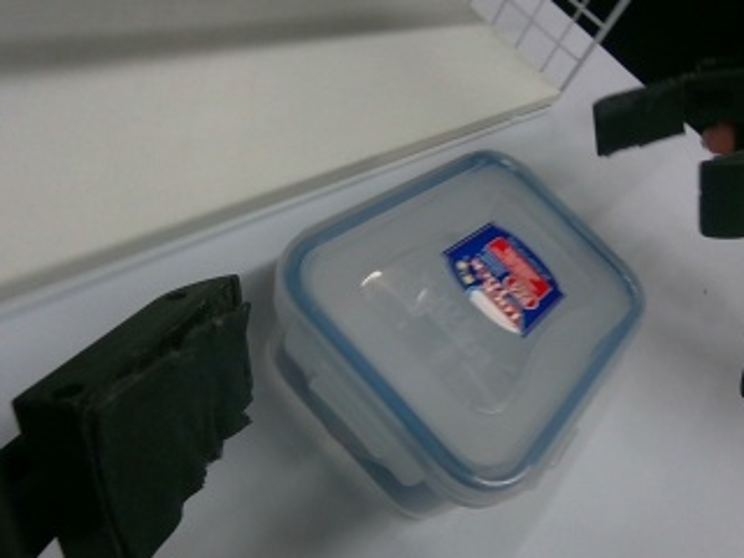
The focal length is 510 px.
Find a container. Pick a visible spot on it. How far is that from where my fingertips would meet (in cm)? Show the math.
Where the fingertips would meet: at (493, 288), depth ≈ 11.2 cm
Container: at (456, 298), depth ≈ 15.4 cm
Forward = object depth - fingertip depth = 15.4 - 11.2 = 4.2 cm
Right of the fingertips ≈ -0.7 cm
Down from the fingertips ≈ 0.4 cm
Distance = sqrt(forward^2 + right^2 + down^2) = sqrt(4.2^2 + (-0.7)^2 + 0.4^2) = 4.3 cm
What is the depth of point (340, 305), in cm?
13.6
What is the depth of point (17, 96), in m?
0.169
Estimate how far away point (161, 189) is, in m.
0.174
